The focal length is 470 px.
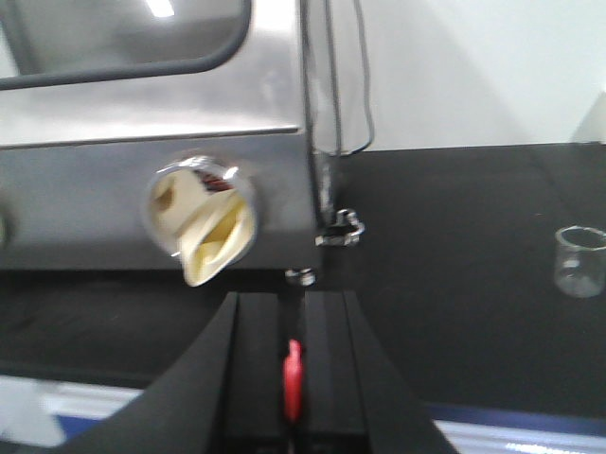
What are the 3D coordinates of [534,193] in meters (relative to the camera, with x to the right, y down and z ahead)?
(0.428, -0.022, 0.834)

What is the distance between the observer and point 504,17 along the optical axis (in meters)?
0.944

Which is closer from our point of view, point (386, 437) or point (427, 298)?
point (386, 437)

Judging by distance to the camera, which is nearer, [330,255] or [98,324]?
[98,324]

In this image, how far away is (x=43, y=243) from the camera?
698 mm

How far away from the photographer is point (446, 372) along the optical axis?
0.495 m

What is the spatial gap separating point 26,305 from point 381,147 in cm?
78.9

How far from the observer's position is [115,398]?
569 millimetres

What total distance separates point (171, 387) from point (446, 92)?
105.3 cm

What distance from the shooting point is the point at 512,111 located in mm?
1020

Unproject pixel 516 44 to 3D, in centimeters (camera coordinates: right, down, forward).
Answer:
(45.7, -32.8, 96.1)

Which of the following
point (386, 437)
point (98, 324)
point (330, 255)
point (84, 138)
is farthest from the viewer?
point (330, 255)

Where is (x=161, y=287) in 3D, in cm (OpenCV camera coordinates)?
(-19.4, 12.1, 69.7)

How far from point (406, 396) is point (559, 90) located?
1.085 metres

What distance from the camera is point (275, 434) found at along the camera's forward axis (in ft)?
0.248

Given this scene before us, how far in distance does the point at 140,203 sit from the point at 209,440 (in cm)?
57.7

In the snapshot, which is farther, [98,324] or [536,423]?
[98,324]

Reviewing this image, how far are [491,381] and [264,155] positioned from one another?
0.347 meters

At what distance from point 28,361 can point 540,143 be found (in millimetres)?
1034

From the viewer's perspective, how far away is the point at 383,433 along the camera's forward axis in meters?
0.071

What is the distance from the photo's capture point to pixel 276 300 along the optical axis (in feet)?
0.360

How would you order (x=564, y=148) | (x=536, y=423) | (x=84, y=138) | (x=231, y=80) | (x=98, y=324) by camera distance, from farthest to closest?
(x=564, y=148), (x=98, y=324), (x=84, y=138), (x=231, y=80), (x=536, y=423)

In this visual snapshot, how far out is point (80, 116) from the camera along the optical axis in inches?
22.78
